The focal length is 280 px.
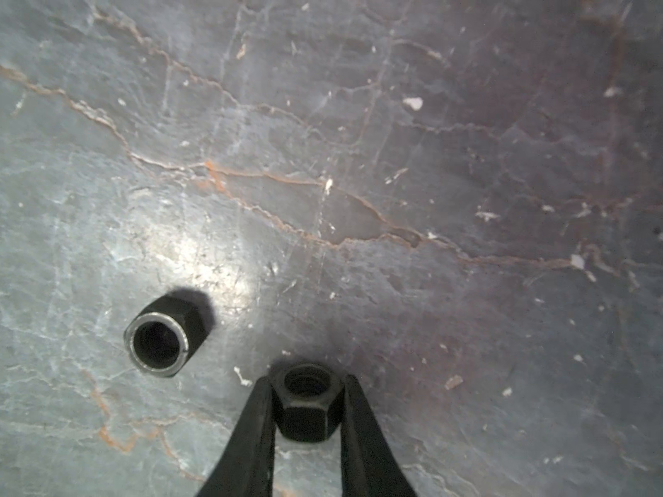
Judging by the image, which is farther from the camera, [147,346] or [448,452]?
[448,452]

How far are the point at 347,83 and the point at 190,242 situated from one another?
7.0 centimetres

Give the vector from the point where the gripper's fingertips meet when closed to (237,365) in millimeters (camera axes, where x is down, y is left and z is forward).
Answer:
(-8, 25, 3)

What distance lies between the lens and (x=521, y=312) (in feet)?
0.327

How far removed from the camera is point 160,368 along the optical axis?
0.085 meters

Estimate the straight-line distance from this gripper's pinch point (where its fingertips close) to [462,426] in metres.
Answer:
0.058

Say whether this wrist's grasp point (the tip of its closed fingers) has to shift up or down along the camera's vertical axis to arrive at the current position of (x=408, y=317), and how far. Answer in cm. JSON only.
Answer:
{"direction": "up", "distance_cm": 2.5}

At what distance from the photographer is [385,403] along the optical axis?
10.4 cm

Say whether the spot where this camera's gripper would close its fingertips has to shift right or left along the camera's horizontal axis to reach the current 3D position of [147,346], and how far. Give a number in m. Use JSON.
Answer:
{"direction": "left", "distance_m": 0.051}

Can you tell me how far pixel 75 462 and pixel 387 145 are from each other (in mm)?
160

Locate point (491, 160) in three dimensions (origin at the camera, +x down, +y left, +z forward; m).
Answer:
(-0.026, -0.049, 0.090)

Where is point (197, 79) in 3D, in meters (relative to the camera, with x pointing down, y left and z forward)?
(-0.049, 0.042, 0.081)

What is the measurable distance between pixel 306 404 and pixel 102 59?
0.115 meters

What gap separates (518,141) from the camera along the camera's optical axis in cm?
8.9

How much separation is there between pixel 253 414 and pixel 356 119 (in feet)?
0.280

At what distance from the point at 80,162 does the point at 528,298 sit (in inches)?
6.07

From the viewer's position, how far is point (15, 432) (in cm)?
10.0

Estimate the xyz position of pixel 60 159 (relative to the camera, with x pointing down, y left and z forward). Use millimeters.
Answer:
(-28, 90, 83)

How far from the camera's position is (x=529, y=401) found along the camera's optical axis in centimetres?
10.6

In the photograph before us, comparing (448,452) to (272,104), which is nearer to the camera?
(272,104)

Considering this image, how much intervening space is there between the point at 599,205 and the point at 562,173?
0.051ft

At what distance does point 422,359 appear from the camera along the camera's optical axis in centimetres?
10.1

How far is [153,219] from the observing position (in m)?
0.088

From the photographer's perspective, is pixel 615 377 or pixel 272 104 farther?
pixel 615 377

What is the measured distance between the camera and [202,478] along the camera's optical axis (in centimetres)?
10.6
